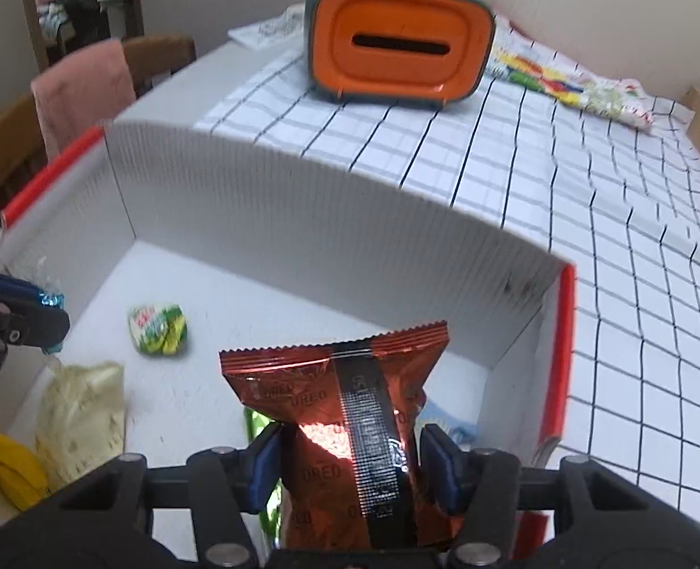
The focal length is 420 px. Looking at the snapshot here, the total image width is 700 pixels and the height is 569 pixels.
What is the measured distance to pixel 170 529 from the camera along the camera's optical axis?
18.0 cm

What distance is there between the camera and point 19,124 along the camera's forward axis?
15.91 inches

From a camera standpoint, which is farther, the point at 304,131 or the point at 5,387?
the point at 304,131

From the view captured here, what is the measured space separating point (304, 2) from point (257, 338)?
0.79m

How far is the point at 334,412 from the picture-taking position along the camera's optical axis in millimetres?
123

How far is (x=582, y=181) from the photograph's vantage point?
0.41 meters

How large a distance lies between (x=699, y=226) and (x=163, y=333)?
592 millimetres

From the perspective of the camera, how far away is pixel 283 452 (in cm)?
12.2

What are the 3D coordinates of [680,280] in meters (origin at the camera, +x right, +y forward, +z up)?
(0.341, 0.343, 0.016)

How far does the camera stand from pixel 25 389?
0.691ft

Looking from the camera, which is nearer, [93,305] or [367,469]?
[367,469]

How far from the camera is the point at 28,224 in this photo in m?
0.18

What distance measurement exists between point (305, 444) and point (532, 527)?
0.250 feet

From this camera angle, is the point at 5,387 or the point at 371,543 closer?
the point at 371,543

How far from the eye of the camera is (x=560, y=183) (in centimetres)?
40.0

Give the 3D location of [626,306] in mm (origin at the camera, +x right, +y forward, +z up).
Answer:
(237, 310, -12)

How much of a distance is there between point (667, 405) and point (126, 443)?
0.38 metres

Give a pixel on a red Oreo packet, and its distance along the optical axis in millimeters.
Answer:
(347,402), 124 millimeters
